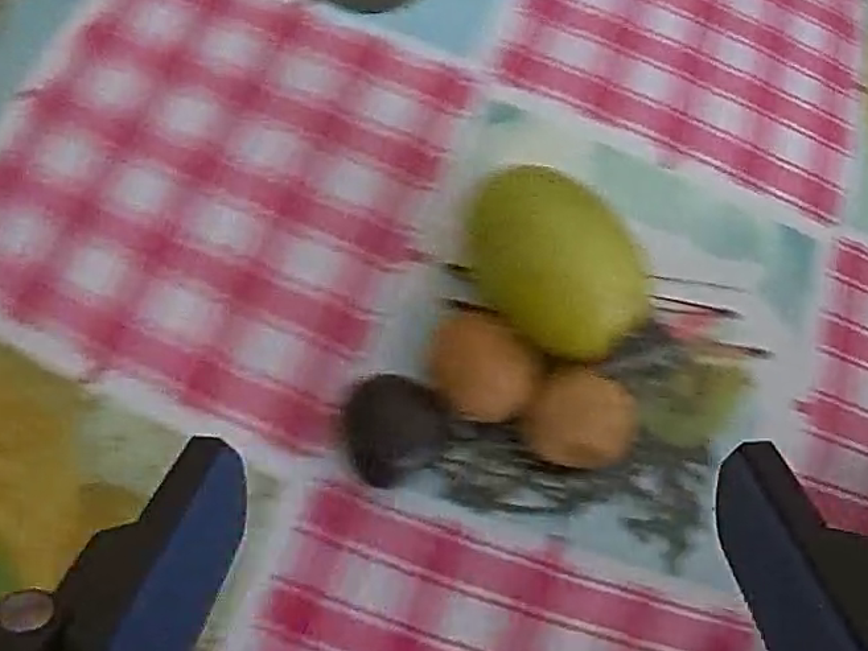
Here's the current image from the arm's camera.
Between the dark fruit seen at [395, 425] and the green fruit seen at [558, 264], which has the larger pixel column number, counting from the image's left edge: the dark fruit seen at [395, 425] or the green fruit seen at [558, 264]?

the green fruit

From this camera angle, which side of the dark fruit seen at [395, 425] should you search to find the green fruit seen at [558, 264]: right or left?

right

